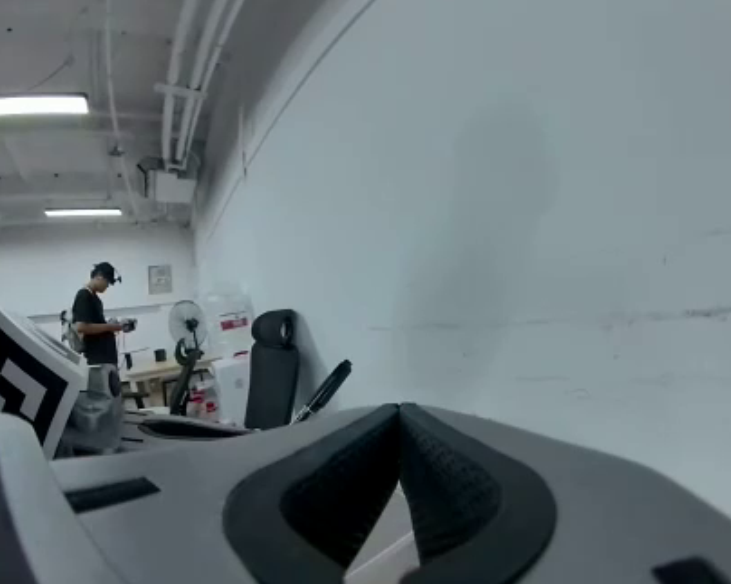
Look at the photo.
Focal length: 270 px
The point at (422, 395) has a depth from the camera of sixty-eight centimetres.
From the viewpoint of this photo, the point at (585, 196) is thirty-four centimetres away.
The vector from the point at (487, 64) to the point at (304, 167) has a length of eighty-two centimetres.
